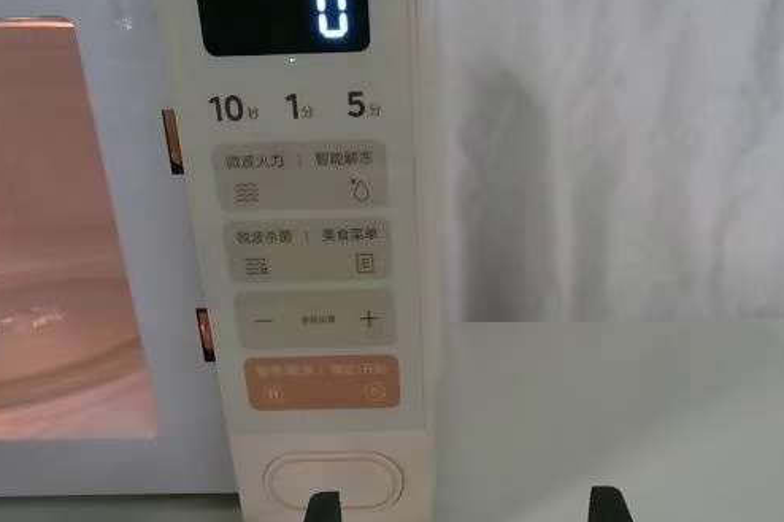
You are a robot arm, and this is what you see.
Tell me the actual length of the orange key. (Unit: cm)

5.9 centimetres.

